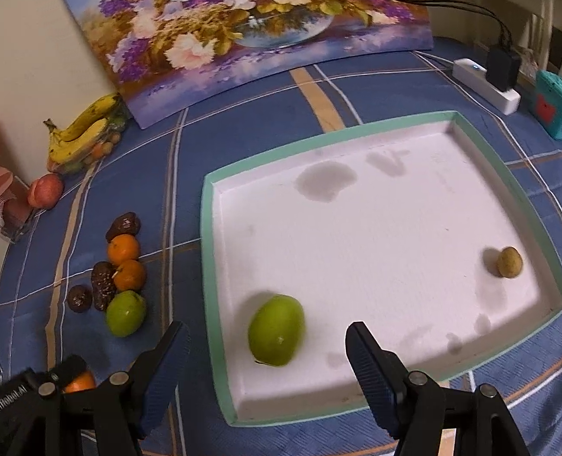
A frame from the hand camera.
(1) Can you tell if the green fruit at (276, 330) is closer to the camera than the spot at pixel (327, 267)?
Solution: yes
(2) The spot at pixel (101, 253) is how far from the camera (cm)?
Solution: about 29.5 cm
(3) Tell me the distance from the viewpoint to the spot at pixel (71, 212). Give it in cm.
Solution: about 37.7 cm
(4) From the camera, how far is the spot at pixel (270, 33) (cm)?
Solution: about 35.6 cm
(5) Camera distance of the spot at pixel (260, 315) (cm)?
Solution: about 17.2 cm
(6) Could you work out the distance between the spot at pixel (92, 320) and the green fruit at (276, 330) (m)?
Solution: about 0.243 m
